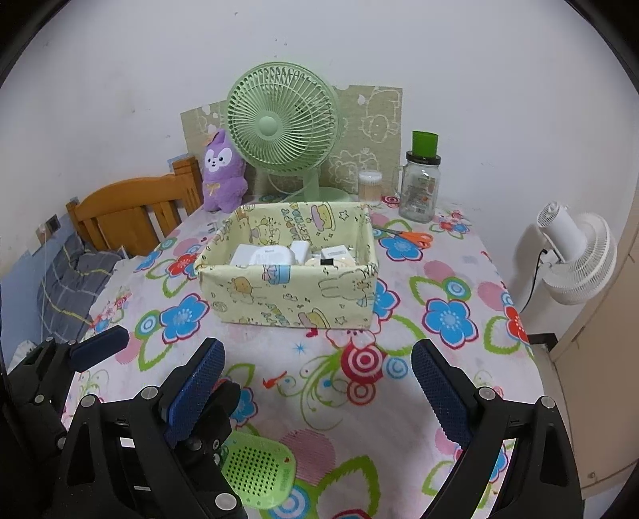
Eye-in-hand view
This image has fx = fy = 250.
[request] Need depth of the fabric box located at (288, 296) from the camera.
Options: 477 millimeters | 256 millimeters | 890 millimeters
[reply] 256 millimeters
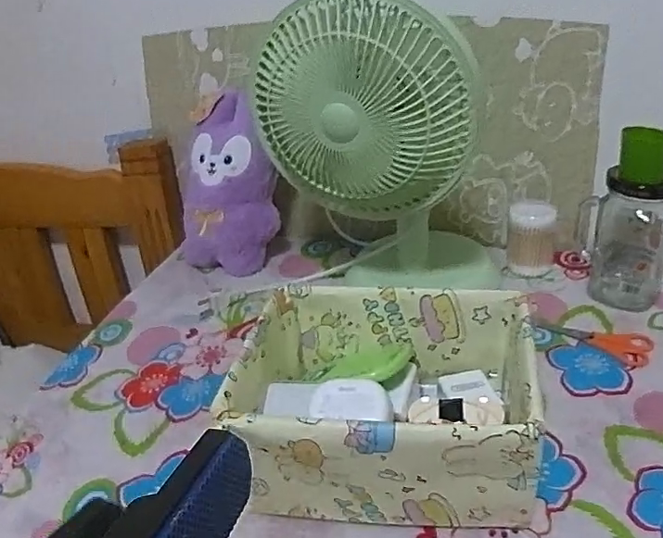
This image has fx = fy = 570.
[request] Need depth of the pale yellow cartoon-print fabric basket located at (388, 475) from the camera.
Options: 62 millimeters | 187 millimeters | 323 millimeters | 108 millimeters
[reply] 323 millimeters
